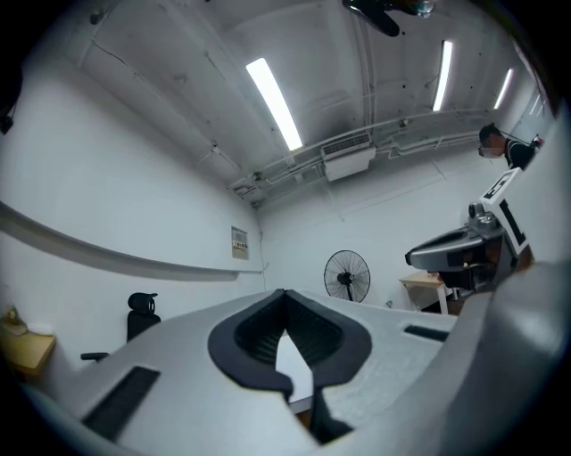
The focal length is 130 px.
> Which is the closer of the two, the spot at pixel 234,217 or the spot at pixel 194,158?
the spot at pixel 194,158
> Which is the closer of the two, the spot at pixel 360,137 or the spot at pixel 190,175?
the spot at pixel 190,175
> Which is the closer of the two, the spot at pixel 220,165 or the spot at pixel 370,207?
the spot at pixel 220,165
